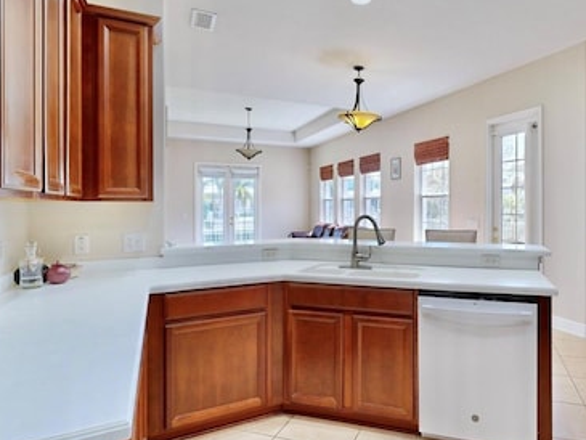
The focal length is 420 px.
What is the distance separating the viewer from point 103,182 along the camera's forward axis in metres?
2.39

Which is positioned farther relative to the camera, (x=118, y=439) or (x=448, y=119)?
(x=448, y=119)

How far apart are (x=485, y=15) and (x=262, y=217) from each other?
6.87 metres

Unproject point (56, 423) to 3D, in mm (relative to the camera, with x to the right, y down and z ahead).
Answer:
(-421, 374, 890)

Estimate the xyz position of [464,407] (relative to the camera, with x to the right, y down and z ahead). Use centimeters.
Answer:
(85, 92, 197)

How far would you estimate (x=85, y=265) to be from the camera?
2707 millimetres

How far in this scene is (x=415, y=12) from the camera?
3.04 meters

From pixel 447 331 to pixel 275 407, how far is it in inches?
44.4

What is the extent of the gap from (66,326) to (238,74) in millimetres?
3840

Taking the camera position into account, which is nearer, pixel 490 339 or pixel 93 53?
pixel 490 339

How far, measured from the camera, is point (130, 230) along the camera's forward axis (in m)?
2.80

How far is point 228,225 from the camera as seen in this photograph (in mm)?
9115

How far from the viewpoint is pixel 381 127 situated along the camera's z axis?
22.5 feet

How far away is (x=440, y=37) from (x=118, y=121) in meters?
2.64

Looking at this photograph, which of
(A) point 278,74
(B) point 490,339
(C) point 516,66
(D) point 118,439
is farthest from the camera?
(A) point 278,74

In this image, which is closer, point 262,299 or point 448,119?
point 262,299

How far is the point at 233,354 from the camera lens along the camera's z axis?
241 cm

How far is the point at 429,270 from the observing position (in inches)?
95.9

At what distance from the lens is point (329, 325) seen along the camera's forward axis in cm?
236

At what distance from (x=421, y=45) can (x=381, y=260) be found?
7.07 feet

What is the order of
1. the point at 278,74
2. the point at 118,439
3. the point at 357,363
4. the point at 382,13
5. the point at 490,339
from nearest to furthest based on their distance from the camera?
1. the point at 118,439
2. the point at 490,339
3. the point at 357,363
4. the point at 382,13
5. the point at 278,74

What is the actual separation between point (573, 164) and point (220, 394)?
11.5 feet

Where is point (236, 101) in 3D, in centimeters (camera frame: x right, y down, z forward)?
(-78, -179, 659)
